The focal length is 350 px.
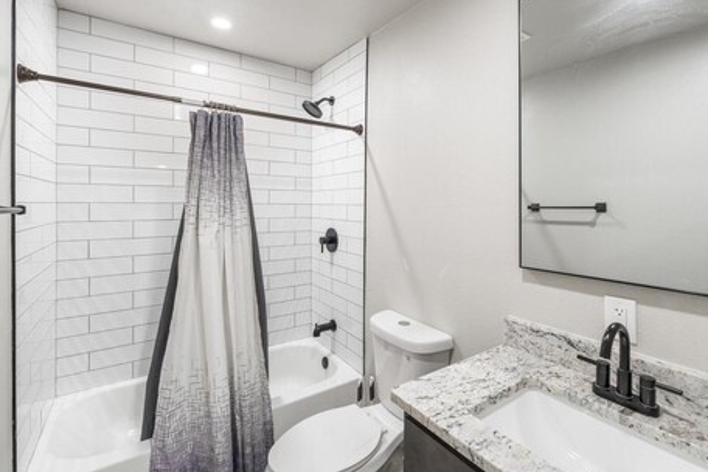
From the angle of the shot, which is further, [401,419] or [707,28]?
[401,419]

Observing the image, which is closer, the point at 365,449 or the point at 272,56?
the point at 365,449

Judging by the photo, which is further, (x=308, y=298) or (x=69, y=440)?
(x=308, y=298)

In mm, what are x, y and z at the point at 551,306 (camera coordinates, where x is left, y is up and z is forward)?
(-664, -227, 1153)

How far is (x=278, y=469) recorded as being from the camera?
1.34 meters

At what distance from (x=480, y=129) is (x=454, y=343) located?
90 cm

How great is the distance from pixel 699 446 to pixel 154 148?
251 centimetres

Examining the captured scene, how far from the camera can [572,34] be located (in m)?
1.03

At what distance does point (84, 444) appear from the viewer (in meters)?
1.90

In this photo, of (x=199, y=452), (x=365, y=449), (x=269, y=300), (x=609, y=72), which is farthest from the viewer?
(x=269, y=300)

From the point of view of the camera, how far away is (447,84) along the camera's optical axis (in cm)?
146

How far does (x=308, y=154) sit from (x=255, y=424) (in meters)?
1.72

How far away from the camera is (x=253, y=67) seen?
90.6 inches

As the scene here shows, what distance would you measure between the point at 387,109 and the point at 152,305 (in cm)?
176

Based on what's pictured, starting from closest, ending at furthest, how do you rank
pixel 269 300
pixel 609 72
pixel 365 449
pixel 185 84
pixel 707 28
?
pixel 707 28 < pixel 609 72 < pixel 365 449 < pixel 185 84 < pixel 269 300

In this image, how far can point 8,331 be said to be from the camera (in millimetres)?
1236

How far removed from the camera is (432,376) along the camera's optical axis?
1.08 meters

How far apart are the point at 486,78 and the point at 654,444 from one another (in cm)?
122

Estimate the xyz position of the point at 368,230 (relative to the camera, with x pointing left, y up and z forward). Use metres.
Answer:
(-0.09, 0.05, 2.02)

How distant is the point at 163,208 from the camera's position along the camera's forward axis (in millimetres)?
2125

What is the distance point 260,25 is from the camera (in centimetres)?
185

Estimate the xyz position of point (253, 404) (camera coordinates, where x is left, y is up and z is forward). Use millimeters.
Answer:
(461, -775, 1743)

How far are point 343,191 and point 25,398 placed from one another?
1.69 meters
